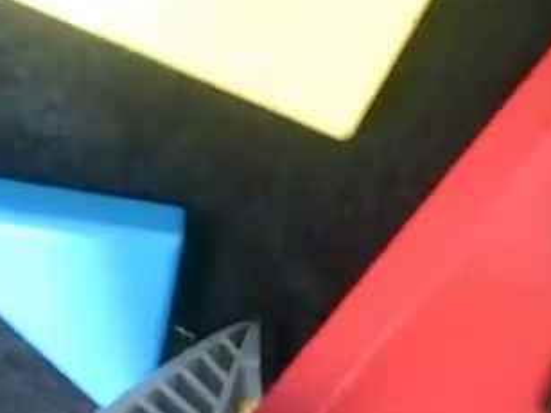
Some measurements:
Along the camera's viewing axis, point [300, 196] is 10 cm out.
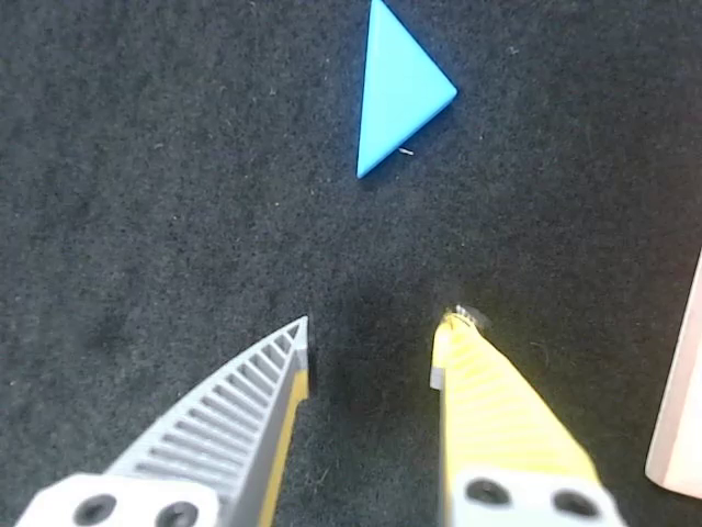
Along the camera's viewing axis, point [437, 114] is 14 cm out.
